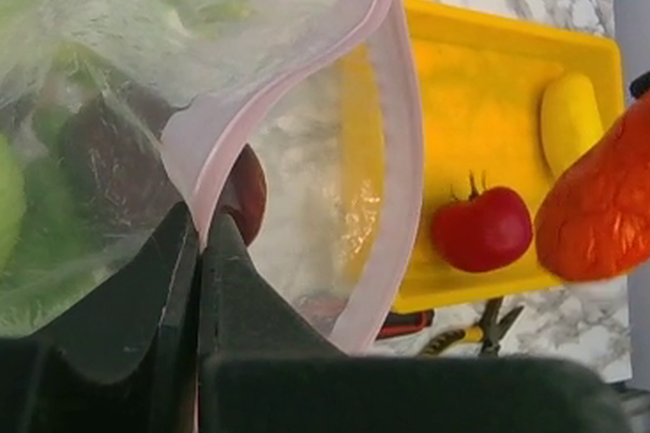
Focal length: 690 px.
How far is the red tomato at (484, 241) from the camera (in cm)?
58.1
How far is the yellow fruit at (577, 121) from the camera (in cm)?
67.9
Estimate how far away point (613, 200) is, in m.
0.22
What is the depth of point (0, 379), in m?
0.04
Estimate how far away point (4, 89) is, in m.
0.24
